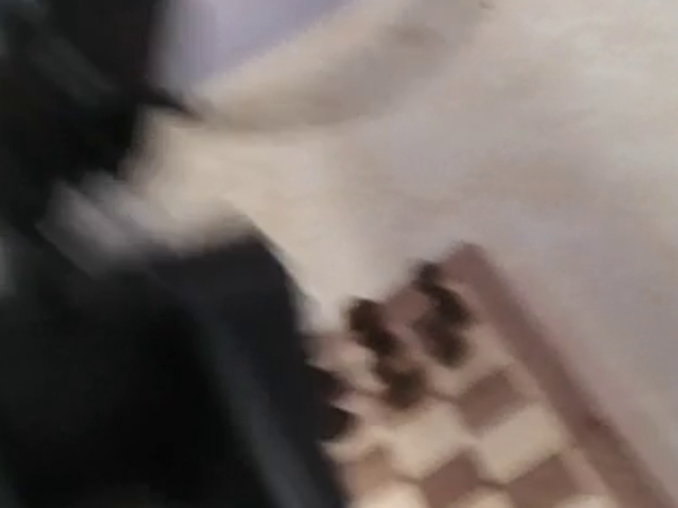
[request] At what distance from the camera does the spot at (559, 205) appear, in inches?
[reply] 22.5
[request] Along the viewing direction, how far away is the spot at (116, 320), in inches?
[reply] 8.0
[request] Identify whichever of the spot at (322, 437) and the spot at (655, 174) lies farther from the camera.
[reply] spot at (655, 174)
[request] Under 10 inches from the camera, the spot at (613, 428)? Return a boolean.
[reply] false
[request] Looking at this photo, is the spot at (248, 313) farther from the camera than the spot at (540, 433)? Return a boolean.
[reply] false
[request] Using depth, how far is the spot at (322, 437) from the spot at (540, 433), in inches?
[reply] 10.7
